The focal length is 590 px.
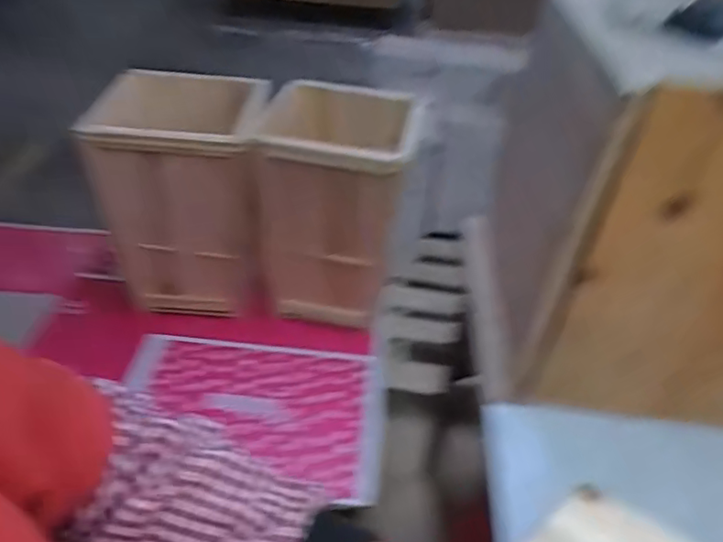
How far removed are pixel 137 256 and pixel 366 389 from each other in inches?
18.45

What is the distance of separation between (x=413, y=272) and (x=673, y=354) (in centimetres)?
112.3

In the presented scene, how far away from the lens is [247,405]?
965 mm

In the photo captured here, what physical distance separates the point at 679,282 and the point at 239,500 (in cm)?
43.2

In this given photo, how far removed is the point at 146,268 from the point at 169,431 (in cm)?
74.1

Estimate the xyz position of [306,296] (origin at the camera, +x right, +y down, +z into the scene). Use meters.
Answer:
(-0.102, 0.047, 1.083)

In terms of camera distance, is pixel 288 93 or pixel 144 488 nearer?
pixel 144 488

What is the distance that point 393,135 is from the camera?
1.116 metres

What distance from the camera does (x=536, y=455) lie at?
63.1cm

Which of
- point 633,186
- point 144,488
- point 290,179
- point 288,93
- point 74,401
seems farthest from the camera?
point 288,93

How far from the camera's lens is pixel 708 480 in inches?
23.99

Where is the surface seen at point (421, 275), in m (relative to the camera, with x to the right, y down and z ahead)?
(0.173, 0.012, 1.700)

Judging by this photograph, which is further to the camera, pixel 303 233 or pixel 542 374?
pixel 303 233

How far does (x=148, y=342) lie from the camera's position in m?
1.087

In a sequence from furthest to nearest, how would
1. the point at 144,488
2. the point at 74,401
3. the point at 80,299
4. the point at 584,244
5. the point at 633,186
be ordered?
the point at 80,299 > the point at 584,244 > the point at 633,186 > the point at 144,488 > the point at 74,401

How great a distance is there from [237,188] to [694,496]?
2.372ft

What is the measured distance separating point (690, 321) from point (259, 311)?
2.443 feet

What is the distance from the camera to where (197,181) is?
917mm

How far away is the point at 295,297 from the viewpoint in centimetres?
108.4

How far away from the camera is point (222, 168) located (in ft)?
2.952

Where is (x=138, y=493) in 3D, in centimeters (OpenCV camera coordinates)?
(-13.7, 13.7, 36.0)

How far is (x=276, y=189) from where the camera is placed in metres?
0.923
